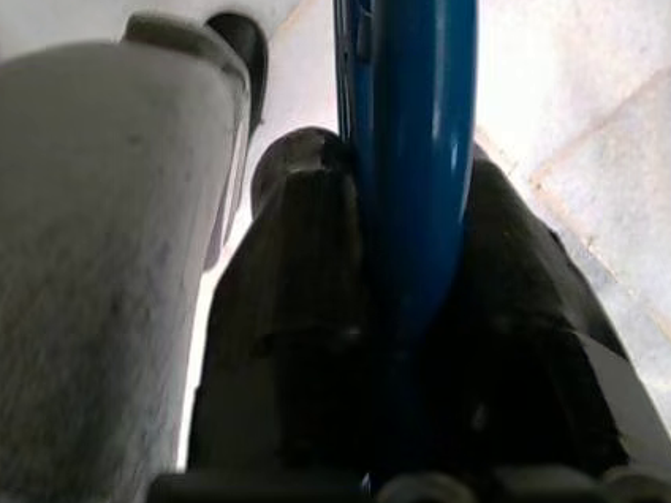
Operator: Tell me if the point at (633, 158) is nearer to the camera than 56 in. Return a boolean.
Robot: True
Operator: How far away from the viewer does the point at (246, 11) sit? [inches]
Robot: 21.3 in
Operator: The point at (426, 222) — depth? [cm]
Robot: 6.1 cm
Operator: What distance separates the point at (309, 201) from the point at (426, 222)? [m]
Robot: 0.015 m
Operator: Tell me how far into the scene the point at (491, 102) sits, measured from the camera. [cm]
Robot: 59.1 cm
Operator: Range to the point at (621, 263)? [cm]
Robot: 65.0 cm
